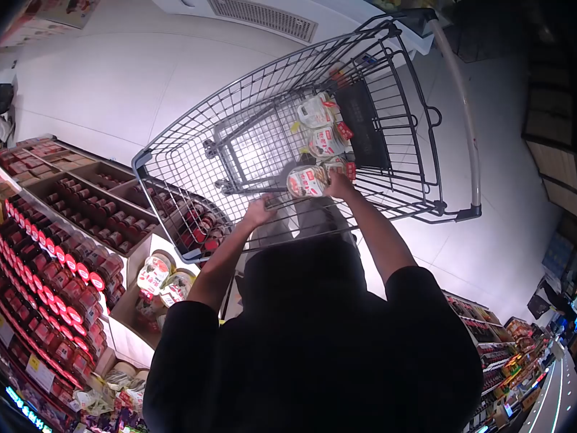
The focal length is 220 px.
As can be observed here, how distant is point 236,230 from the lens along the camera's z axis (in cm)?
55.5

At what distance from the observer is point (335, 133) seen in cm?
67.3

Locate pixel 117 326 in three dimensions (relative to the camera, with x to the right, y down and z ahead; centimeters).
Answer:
(-57.3, 36.0, 51.0)

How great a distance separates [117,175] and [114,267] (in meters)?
0.866

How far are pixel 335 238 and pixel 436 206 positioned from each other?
0.286m

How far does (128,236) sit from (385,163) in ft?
3.289

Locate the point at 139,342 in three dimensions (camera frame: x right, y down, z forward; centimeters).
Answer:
(-49.2, 41.0, 52.4)

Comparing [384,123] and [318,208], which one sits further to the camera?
[318,208]

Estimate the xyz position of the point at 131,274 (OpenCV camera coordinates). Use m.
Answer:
(-0.576, 0.208, 0.648)

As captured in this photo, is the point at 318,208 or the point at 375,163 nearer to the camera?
the point at 375,163

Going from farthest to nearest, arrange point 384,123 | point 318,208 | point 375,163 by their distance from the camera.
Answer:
point 318,208, point 375,163, point 384,123

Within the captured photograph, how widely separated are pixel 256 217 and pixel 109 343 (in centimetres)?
76.4

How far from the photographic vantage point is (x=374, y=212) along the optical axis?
48.2 centimetres

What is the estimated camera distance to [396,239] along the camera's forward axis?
39.0 centimetres

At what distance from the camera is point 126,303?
61.0 cm

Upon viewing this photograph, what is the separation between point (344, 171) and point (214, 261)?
50.1 cm

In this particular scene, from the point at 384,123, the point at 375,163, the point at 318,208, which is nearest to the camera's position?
the point at 384,123

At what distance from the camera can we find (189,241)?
69.1 cm

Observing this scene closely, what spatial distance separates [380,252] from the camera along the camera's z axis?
392 millimetres

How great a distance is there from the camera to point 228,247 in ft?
1.662

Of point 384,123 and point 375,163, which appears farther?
point 375,163

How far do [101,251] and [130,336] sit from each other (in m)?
0.304

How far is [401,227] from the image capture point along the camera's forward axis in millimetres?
1733
